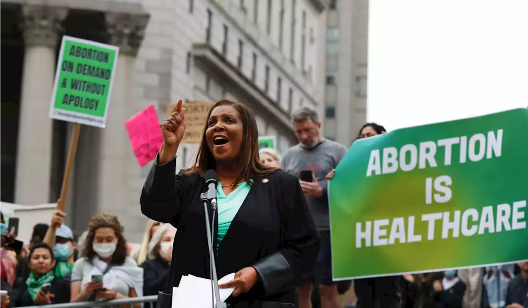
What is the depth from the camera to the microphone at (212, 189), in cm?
558.0
